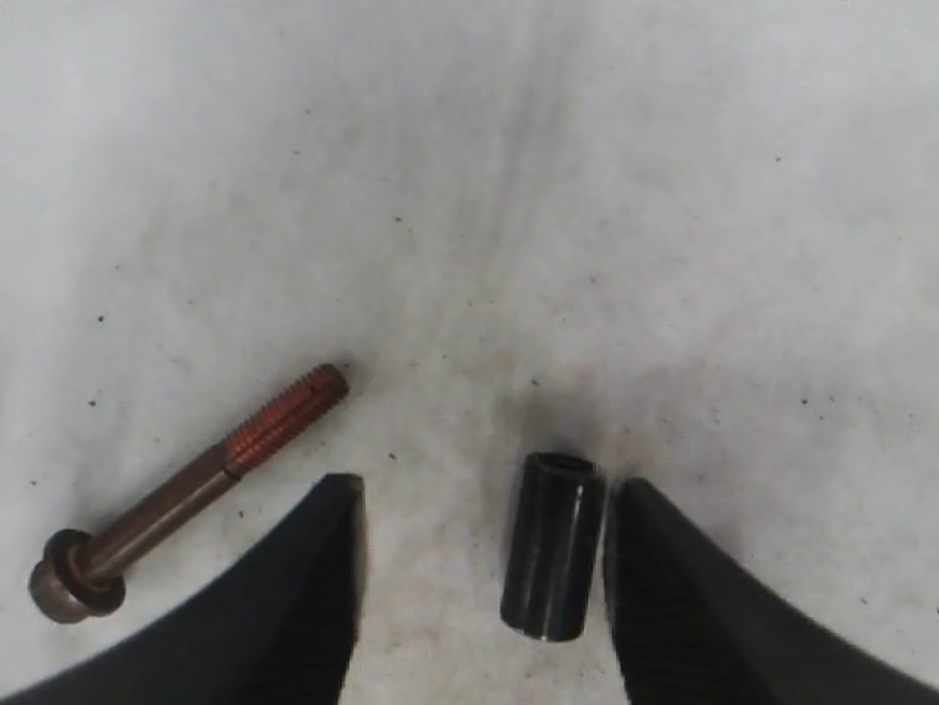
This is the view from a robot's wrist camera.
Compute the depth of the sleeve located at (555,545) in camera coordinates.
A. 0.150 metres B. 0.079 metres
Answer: A
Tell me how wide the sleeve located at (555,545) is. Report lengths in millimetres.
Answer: 18 millimetres
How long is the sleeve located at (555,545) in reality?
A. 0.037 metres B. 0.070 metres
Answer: A
